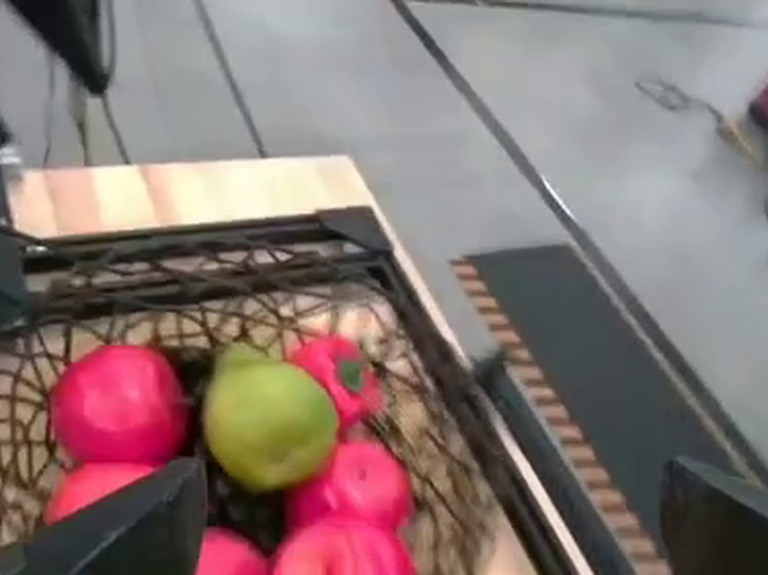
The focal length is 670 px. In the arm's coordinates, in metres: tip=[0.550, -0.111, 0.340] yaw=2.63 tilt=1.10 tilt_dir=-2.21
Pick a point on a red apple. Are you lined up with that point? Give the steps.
Red apple: at (343, 565)
Where the gripper would land if lowered vertically: below the picture
Error right in the picture ≈ 0.033 m
Error up in the picture ≈ 0.088 m
Picture right, in the arm's axes = (cos(yaw), sin(yaw)) = (cos(2.63), sin(2.63)) = (-0.872, 0.490)
Picture up, in the arm's axes = (-sin(yaw), cos(yaw)) = (-0.490, -0.872)
Move = error right · picture right + error up · picture up = 0.033 · (-0.872, 0.490) + 0.088 · (-0.490, -0.872) = (-0.072, -0.061) m
Target = tip + move = (0.550, -0.111) + (-0.072, -0.061) = (0.478, -0.172) m
Distance to move = √((-0.072)² + (-0.061)²) = 0.094 m
Lined up (within 0.02 m)? 0.094 ≥ 0.02, so no
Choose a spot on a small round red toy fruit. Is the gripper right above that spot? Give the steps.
Small round red toy fruit: at (120, 401)
Where the gripper would land if lowered vertically: below the picture
Error right in the picture ≈ -0.098 m
Error up in the picture ≈ 0.183 m
Picture right, in the arm's axes = (cos(yaw), sin(yaw)) = (cos(2.63), sin(2.63)) = (-0.872, 0.490)
Picture up, in the arm's axes = (-sin(yaw), cos(yaw)) = (-0.490, -0.872)
Move = error right · picture right + error up · picture up = -0.098 · (-0.872, 0.490) + 0.183 · (-0.490, -0.872) = (-0.004, -0.208) m
Target = tip + move = (0.550, -0.111) + (-0.004, -0.208) = (0.546, -0.319) m
Distance to move = √((-0.004)² + (-0.208)²) = 0.208 m
Lined up (within 0.02 m)? 0.208 ≥ 0.02, so no
